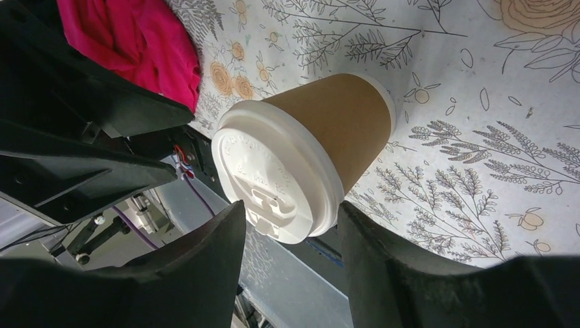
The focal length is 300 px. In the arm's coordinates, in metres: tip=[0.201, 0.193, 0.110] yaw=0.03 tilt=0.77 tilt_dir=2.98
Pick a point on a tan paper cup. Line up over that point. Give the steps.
Tan paper cup: at (299, 141)
Where the gripper would land: (294, 200)
Gap right in the image ≈ -0.005 m
Gap up in the image ≈ 0.030 m
Image right, in the arm's axes = (cos(yaw), sin(yaw)) = (cos(0.03), sin(0.03)) = (1.000, 0.030)
Image up, in the arm's axes = (-sin(yaw), cos(yaw)) = (-0.030, 1.000)
Move = gap right × image right + gap up × image up = -0.005 × (1.000, 0.030) + 0.030 × (-0.030, 1.000) = (-0.006, 0.030) m
Goal = tip + move = (0.201, 0.193) + (-0.006, 0.030) = (0.195, 0.223) m
Distance to move = √((-0.006)² + 0.030²) = 0.031 m
Lined up before the move (within 0.02 m)? 0.031 ≥ 0.02, so no
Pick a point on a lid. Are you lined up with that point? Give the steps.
Lid: at (276, 171)
Where the gripper would land: (294, 200)
Gap right in the image ≈ -0.011 m
Gap up in the image ≈ 0.014 m
Image right, in the arm's axes = (cos(yaw), sin(yaw)) = (cos(0.03), sin(0.03)) = (1.000, 0.030)
Image up, in the arm's axes = (-sin(yaw), cos(yaw)) = (-0.030, 1.000)
Move = gap right × image right + gap up × image up = -0.011 × (1.000, 0.030) + 0.014 × (-0.030, 1.000) = (-0.011, 0.014) m
Goal = tip + move = (0.201, 0.193) + (-0.011, 0.014) = (0.190, 0.207) m
Distance to move = √((-0.011)² + 0.014²) = 0.018 m
Lined up (within 0.02 m)? 0.018 < 0.02, so yes
